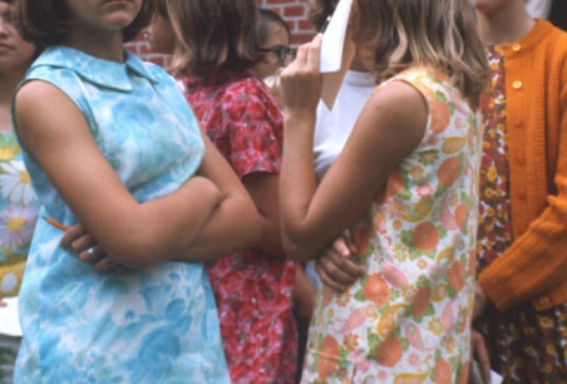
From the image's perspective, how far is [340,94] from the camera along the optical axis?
3.16 metres

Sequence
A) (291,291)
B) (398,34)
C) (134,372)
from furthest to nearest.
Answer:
1. (291,291)
2. (398,34)
3. (134,372)

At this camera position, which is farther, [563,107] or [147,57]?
[147,57]

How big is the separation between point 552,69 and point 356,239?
847mm

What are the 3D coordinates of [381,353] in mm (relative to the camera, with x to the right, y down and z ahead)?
(195, 319, 2621)

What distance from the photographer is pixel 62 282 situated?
7.79 ft

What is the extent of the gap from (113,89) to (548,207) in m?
1.21

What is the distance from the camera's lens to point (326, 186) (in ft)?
8.85

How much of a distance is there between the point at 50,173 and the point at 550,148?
1.43 m

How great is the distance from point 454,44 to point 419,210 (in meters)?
0.39

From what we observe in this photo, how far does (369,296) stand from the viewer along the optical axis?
8.72ft

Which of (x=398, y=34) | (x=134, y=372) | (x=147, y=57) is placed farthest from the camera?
(x=147, y=57)

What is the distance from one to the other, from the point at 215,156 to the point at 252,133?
0.57 metres

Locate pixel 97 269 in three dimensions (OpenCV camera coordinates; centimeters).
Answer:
(-33, 14, 235)

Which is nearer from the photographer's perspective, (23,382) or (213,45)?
(23,382)

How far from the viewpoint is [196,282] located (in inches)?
97.4

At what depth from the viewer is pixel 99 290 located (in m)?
2.36

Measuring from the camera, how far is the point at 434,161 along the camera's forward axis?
271 centimetres

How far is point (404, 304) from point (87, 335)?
0.67 meters

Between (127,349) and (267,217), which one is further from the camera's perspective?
(267,217)

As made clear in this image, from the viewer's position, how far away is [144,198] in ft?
7.97

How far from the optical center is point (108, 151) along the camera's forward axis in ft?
7.81

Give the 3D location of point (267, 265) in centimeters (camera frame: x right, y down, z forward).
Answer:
(-4, 18, 324)
